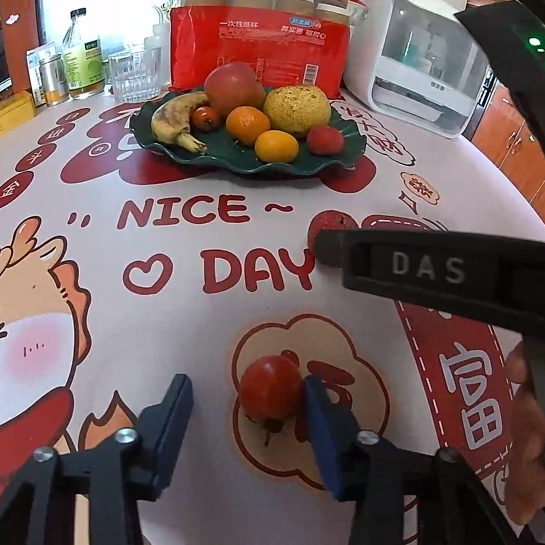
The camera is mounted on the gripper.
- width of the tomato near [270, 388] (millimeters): 25
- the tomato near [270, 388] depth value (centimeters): 11
